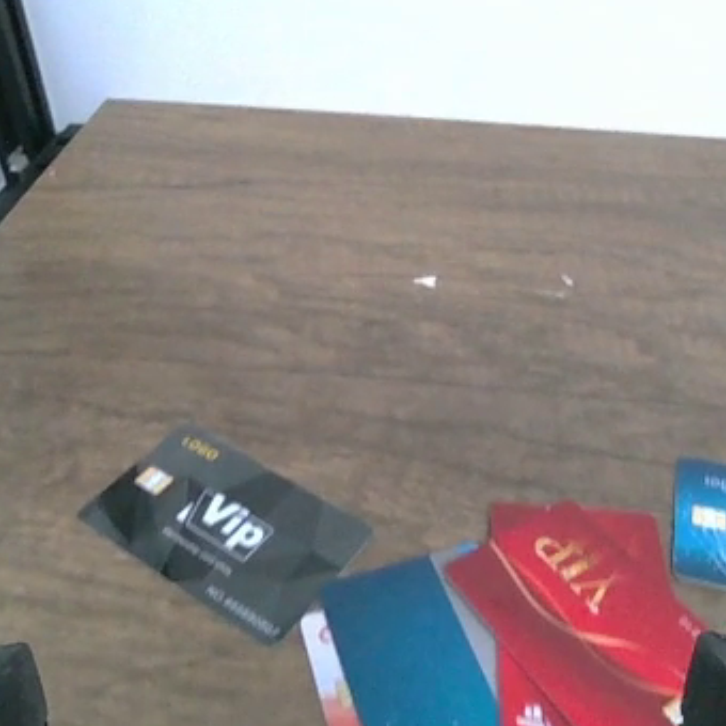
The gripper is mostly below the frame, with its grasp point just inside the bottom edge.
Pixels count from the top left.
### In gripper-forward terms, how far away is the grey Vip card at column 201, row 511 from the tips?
0.166 m more.

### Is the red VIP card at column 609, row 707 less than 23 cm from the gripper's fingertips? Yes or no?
Yes.

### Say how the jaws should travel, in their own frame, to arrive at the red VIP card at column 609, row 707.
Shift 0.068 m right, 0.103 m down and 0.098 m forward.

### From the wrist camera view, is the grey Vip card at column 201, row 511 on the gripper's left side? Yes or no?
Yes.

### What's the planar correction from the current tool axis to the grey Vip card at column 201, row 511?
Go 0.053 m left and 0.084 m down.

